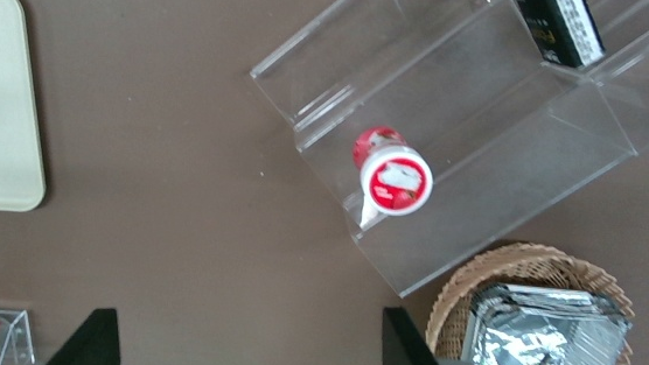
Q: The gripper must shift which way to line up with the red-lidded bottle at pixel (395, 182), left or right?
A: right
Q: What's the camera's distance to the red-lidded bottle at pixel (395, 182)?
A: approximately 35.3 centimeters
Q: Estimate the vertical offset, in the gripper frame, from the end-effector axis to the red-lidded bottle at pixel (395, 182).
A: 0.8 centimeters up
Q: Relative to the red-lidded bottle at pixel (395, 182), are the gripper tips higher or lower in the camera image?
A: lower
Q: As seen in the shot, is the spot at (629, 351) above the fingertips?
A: no
